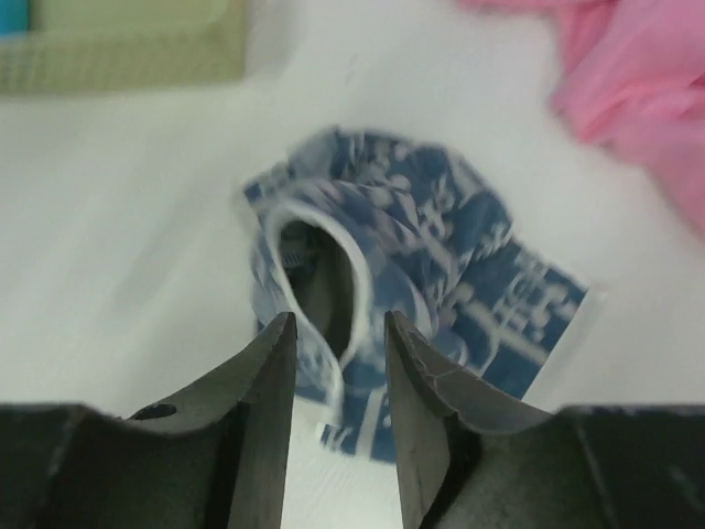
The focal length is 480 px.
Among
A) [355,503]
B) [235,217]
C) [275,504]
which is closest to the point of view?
[275,504]

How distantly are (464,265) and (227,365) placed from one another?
0.894 ft

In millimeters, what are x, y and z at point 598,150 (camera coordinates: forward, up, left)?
(362, 86, -186)

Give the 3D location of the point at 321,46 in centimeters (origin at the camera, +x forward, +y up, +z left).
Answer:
(39.1, 17.9, 2.6)

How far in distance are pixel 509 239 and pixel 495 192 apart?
0.123ft

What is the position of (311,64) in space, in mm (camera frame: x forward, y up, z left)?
(389, 164, 34)

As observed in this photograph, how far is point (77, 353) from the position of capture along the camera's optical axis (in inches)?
14.32

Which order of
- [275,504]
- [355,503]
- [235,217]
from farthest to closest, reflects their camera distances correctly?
[235,217] → [355,503] → [275,504]

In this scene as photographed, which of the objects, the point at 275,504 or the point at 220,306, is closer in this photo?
the point at 275,504

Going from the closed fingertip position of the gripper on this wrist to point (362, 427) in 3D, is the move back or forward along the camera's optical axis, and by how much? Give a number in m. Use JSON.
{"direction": "forward", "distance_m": 0.190}

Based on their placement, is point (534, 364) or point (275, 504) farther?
point (534, 364)

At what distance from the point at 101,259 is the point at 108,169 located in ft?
0.247

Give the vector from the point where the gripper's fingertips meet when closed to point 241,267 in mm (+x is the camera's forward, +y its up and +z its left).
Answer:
(216, 15, 81)

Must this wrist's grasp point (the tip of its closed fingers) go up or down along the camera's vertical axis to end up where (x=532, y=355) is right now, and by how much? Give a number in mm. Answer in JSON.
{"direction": "down", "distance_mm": 47}

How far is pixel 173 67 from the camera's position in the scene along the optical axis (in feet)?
1.186

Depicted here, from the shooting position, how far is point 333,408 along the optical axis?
1.100 feet

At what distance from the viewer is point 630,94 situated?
0.342 m

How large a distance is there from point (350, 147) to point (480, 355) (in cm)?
18.3

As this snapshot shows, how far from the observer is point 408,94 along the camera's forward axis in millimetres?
379

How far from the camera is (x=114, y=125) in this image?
392mm

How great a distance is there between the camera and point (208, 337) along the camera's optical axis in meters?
0.359

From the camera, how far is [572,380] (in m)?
0.337

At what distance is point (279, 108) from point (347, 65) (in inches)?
2.58

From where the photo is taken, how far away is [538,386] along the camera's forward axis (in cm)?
33.8

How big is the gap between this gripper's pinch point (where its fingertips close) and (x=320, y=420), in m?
0.216

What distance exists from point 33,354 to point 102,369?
0.060m

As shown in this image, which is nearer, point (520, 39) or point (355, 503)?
point (355, 503)
